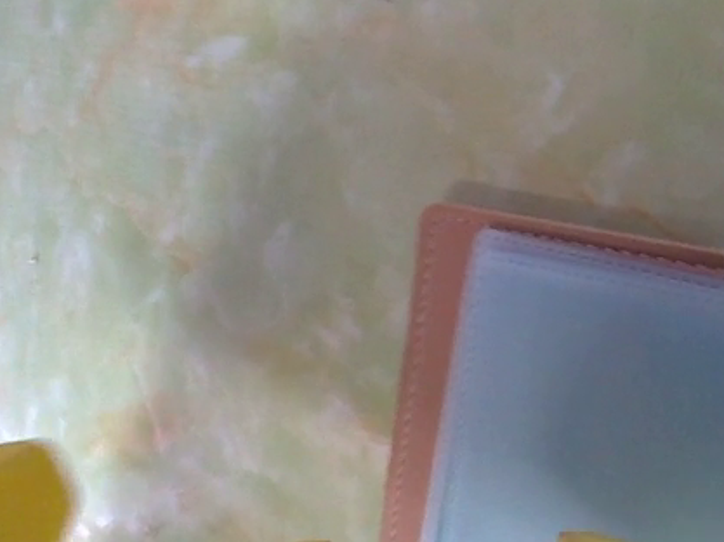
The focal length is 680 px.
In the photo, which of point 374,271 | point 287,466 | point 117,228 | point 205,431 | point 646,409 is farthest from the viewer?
point 117,228

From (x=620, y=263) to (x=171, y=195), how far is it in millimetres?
149

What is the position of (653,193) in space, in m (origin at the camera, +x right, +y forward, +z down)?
(0.048, 0.107, -0.013)

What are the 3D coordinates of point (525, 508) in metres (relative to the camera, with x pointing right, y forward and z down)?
(0.029, 0.117, 0.042)

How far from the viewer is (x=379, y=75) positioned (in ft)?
0.50

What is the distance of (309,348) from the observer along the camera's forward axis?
0.556 ft

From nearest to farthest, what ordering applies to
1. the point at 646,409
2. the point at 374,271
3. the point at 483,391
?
the point at 646,409 → the point at 483,391 → the point at 374,271

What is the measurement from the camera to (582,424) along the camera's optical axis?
0.11 metres

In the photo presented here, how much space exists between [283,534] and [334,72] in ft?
0.39

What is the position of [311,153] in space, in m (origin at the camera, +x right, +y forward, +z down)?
(-0.012, 0.168, -0.028)

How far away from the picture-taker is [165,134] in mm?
218

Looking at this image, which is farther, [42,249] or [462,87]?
[42,249]

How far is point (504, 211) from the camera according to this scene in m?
0.13

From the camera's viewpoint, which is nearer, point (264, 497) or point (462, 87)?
point (462, 87)

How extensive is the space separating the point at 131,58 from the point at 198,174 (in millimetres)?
57

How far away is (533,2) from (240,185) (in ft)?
0.31

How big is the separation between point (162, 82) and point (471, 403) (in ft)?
0.49

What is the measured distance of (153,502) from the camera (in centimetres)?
22.7

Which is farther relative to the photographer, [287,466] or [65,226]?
[65,226]

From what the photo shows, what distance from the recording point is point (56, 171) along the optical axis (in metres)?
0.28

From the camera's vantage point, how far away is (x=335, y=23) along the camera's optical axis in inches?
6.38

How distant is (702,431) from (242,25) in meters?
0.15

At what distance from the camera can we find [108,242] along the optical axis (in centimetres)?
24.6
